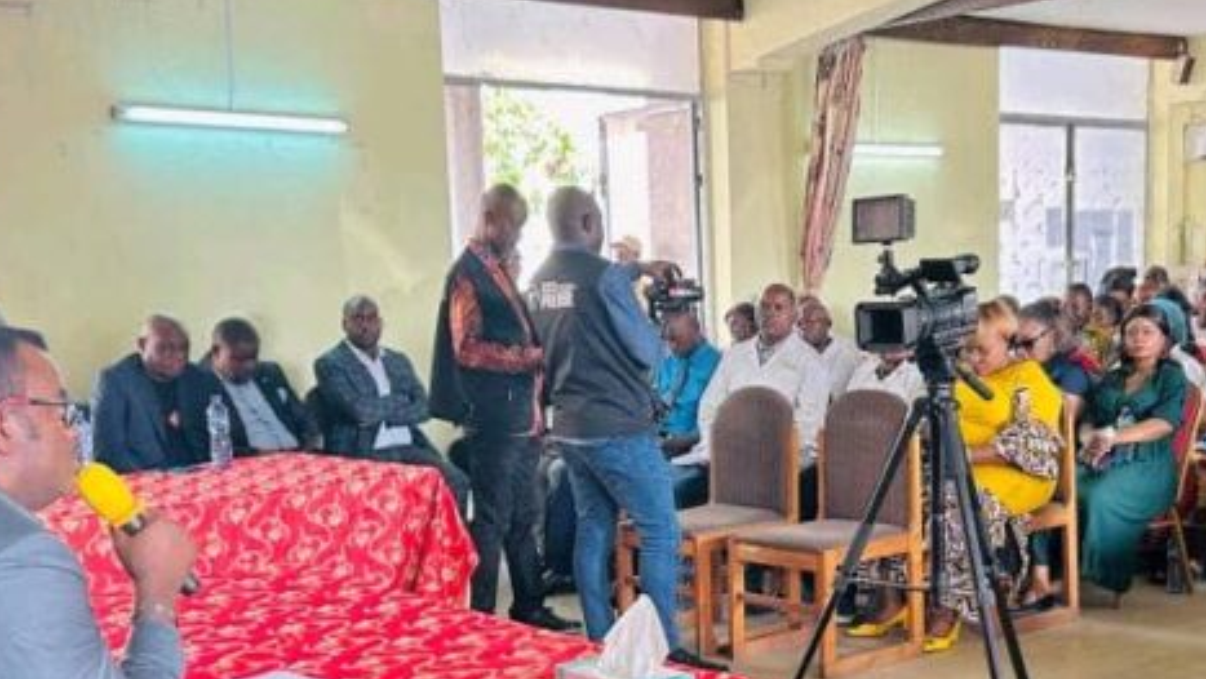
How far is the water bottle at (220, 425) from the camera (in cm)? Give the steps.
Opposite edges: (219, 394), (222, 464)
Actual span ≈ 24.0 cm
Apparent span = √((222 - 219)² + (464 - 394)²) = 70 px
Focal length ≈ 1640 px
Distance = focal length × actual span / apparent span = 1640 × 24.0 / 70 = 562.3 cm
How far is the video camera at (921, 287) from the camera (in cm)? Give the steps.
Opposite edges: (906, 194), (906, 359)
Actual span ≈ 36.3 cm
Apparent span = 359 - 194 = 165 px
Distance = focal length × actual span / apparent span = 1640 × 36.3 / 165 = 360.8 cm
